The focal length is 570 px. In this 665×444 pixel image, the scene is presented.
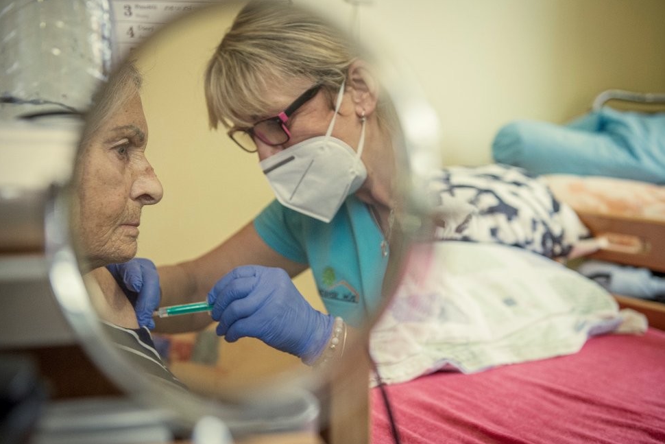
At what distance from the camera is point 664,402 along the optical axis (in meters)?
0.85

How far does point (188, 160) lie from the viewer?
438 millimetres

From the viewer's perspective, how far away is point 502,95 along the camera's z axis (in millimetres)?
1743

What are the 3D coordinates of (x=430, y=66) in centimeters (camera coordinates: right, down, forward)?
(28, -44, 159)

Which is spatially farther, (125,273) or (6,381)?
(6,381)

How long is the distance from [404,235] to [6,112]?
2.36 ft

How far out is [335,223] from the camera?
0.47 m

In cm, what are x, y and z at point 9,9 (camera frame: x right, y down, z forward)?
(-49, -32, 86)

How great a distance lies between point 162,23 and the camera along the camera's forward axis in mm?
423

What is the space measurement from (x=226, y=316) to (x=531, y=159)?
4.38 ft

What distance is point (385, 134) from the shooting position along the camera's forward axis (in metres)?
0.45

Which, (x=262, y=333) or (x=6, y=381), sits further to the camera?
(x=6, y=381)

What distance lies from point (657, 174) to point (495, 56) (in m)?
0.56

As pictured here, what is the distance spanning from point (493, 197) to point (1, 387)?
1.00 m

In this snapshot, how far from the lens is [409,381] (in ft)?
3.03

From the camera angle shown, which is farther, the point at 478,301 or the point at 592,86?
the point at 592,86

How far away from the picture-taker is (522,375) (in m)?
0.95

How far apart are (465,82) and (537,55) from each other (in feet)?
0.94

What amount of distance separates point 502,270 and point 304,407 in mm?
726

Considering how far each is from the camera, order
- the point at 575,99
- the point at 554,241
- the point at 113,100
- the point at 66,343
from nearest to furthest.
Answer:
the point at 113,100, the point at 66,343, the point at 554,241, the point at 575,99

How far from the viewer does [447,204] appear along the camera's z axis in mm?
505

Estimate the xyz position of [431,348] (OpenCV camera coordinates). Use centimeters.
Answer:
(17, 22, 97)

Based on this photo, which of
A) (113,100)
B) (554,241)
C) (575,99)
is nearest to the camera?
(113,100)
